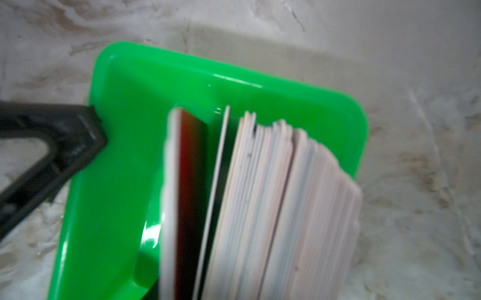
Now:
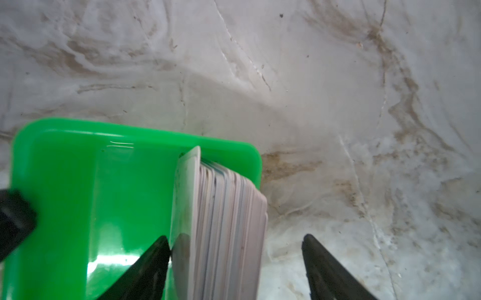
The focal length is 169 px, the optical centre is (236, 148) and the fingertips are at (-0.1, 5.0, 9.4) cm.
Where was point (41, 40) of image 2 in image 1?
out of view
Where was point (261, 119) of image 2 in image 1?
[291, 71]
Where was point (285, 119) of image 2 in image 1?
[326, 69]
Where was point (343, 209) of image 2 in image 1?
[414, 195]
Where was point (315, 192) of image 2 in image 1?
[370, 171]
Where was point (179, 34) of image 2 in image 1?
out of view
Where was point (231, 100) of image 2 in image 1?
[249, 49]
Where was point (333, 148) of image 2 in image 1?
[399, 108]
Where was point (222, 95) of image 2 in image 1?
[238, 42]
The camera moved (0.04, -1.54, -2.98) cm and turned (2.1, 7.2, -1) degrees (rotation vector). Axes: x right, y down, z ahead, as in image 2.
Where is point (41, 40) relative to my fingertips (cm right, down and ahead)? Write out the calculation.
In image 1: out of view, so can't triangulate
Estimated depth ≈ 12.3 cm
Right of the camera ≈ -14.2 cm
Down from the camera ≈ -7.4 cm
Offset = (right, down, depth) - fingertips = (-14.2, -7.4, 12.3) - (-0.1, 5.0, 9.4) = (-14.1, -12.4, 2.9) cm
Between the fingers? no
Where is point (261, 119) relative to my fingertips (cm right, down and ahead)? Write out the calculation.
In image 1: (291, 71)
Lens distortion: small
Corrected for the turn = (291, 71) rotated by (-2.1, -7.2, 1) degrees = (269, 81)
Disparity in y = 81 - 119 = -38 px
Pixels from centre = 81 - 148 = -67 px
Depth = (focal length · move down - pixels from centre · move ahead) / disparity = (169 · (-1.54) - (-67) · (-2.98)) / (-38) = (-260.26 - 199.66) / (-38) = -459.92 / (-38) = 12.1 cm
Right of the camera = (x - centre x) · depth / focal length = (261 - 236) · 12.1 / 169 = 1.8 cm
Down from the camera = (y - centre y) · depth / focal length = (119 - 148) · 12.1 / 169 = -2.1 cm
Offset = (right, down, depth) - fingertips = (1.8, -2.1, 12.1) - (-0.1, 5.0, 9.4) = (1.9, -7.1, 2.7) cm
Between the fingers? no
